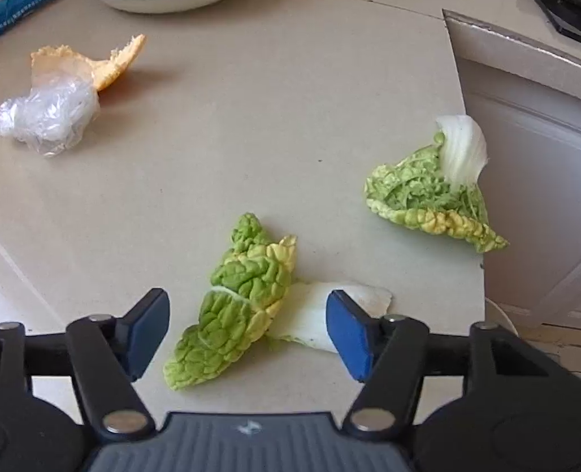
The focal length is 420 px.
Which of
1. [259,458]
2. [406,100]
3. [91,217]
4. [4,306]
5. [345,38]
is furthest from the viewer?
[345,38]

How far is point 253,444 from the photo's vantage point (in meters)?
0.058

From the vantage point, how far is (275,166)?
234 mm

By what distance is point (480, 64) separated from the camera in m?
0.480

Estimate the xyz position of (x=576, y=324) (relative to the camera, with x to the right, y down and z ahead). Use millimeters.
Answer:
(802, 261, 963)

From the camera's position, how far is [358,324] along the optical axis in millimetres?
109

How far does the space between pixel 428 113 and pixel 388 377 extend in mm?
242

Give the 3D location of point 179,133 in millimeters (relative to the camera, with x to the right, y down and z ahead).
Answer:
(-66, -61, 240)

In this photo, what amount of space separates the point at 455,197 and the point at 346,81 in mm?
125

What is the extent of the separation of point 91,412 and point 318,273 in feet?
0.480

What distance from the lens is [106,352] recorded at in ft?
0.259

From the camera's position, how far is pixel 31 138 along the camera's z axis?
206 mm

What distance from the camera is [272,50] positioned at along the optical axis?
0.302 meters

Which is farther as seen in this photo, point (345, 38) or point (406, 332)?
point (345, 38)

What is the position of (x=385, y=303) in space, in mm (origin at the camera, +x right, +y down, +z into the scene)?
(44, 31, 189)

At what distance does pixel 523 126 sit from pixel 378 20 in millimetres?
327

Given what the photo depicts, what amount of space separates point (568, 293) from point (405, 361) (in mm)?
1005

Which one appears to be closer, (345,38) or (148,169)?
(148,169)

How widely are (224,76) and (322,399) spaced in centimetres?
22.0

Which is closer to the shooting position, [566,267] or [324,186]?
[324,186]

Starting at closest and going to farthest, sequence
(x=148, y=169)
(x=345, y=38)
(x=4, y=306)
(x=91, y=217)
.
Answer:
(x=4, y=306)
(x=91, y=217)
(x=148, y=169)
(x=345, y=38)

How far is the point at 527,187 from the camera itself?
0.631 meters

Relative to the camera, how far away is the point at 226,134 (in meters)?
0.244
